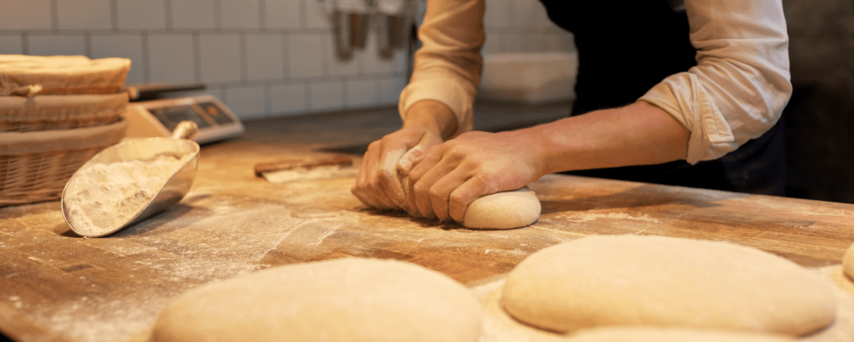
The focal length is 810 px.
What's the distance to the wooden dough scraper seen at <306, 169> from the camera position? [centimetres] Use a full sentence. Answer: From where the picture was taken, the wooden dough scraper seen at <306, 169> is about 105.8 centimetres away.
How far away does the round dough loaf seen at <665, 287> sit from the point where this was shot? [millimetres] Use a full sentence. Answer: Measured from the camera, the round dough loaf seen at <665, 287> is 543 millimetres away.
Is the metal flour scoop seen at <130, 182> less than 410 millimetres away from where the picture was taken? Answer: no
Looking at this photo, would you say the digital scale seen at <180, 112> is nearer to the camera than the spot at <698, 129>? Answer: no
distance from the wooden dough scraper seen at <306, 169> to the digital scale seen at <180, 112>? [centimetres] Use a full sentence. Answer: In the real scene, the wooden dough scraper seen at <306, 169> and the digital scale seen at <180, 112> are separated by 43.8 centimetres, point to point.
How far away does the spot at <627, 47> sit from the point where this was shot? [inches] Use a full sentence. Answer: The camera sees the spot at <627, 47> at a depth of 43.7 inches.
